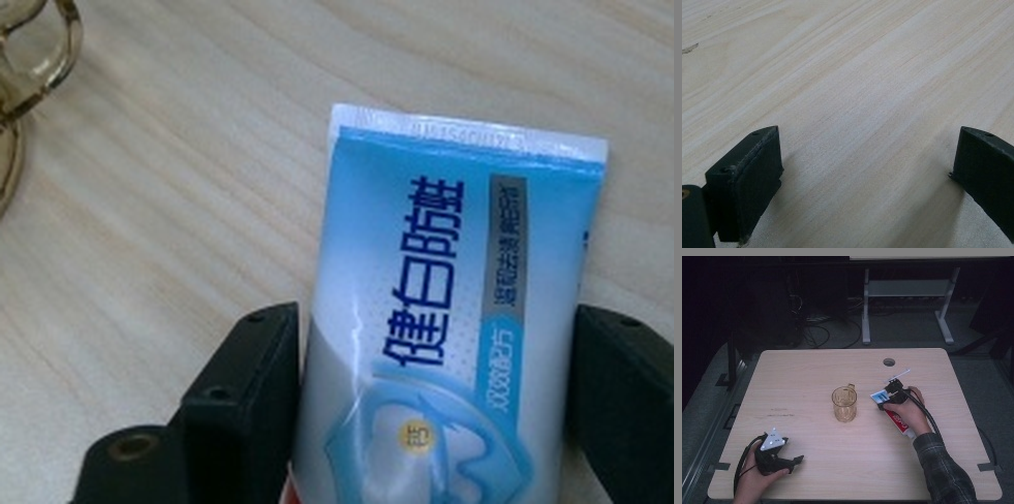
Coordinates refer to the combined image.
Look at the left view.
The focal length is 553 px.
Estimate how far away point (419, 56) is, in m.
0.133
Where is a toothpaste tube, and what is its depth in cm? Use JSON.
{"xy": [441, 368], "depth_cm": 9.3}
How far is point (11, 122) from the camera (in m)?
0.127
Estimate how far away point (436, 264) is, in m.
0.101
